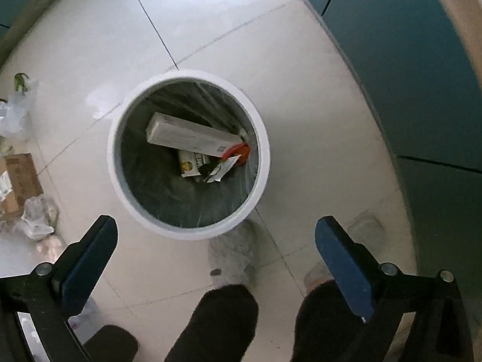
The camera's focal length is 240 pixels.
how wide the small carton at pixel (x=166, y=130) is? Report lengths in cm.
About 5.0cm across.
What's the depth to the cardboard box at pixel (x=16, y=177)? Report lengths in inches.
Depth: 23.2in.
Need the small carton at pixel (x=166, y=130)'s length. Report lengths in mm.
152mm, roughly.
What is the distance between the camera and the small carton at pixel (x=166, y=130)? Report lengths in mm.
Close to 383mm.
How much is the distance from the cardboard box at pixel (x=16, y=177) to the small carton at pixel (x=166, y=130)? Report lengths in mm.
The distance is about 637mm.
